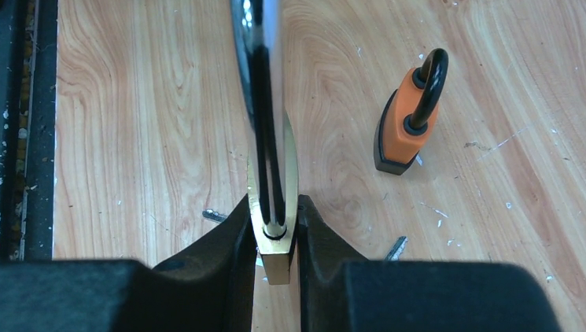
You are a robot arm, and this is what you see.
### In this picture, how far from the camera is the spot at pixel (x=462, y=105) in cm? Format: JSON
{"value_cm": 20.4}

### Looking at this photo, what's the depth of the spot at pixel (x=195, y=200) in cm? Format: JSON
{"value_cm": 19.1}

### Looking at this photo, is the spot at pixel (x=39, y=28) or the spot at pixel (x=316, y=142) farther from where the picture was taken? Format: JSON
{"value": "spot at pixel (x=39, y=28)"}

### Not the pixel distance, the real one: how far is the spot at pixel (x=4, y=39) from the spot at pixel (x=214, y=80) in cm? Format: JSON
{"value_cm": 15.4}

### Could you check if the spot at pixel (x=214, y=80) is closer to the camera than 10 centimetres? Format: JSON
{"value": false}

